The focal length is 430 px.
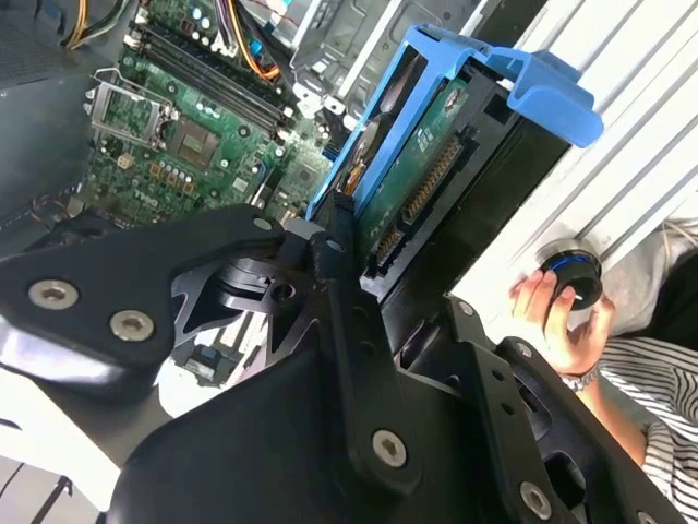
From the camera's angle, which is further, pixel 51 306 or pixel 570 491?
pixel 570 491

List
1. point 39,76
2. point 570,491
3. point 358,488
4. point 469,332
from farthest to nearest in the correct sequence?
1. point 39,76
2. point 469,332
3. point 570,491
4. point 358,488

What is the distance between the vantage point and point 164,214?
18.37 inches

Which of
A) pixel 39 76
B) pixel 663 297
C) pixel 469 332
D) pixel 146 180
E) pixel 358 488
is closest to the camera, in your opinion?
pixel 358 488

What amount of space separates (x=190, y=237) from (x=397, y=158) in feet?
0.255

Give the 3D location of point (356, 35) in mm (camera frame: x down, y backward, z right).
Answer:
(-195, -373, 8)

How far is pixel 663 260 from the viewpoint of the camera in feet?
2.234

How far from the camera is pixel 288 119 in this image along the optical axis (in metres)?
0.394

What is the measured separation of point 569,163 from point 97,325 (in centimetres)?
45.6

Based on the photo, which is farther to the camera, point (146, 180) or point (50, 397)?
point (146, 180)

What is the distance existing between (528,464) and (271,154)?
39.2 cm

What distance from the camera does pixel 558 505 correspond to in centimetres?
6.7

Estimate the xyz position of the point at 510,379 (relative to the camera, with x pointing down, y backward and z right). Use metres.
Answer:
(0.026, -0.094, 0.036)

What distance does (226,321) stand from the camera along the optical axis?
10.3cm

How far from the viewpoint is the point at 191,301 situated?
9.4 cm

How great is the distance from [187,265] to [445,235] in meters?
0.070

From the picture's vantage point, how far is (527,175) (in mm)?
108

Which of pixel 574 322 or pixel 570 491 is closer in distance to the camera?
pixel 570 491

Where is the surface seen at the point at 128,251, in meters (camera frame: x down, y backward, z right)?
(-0.002, -0.080, -0.041)

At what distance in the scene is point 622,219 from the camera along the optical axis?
449 millimetres

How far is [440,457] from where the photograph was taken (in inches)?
2.88

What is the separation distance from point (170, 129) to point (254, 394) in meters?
0.409

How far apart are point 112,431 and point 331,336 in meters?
0.038
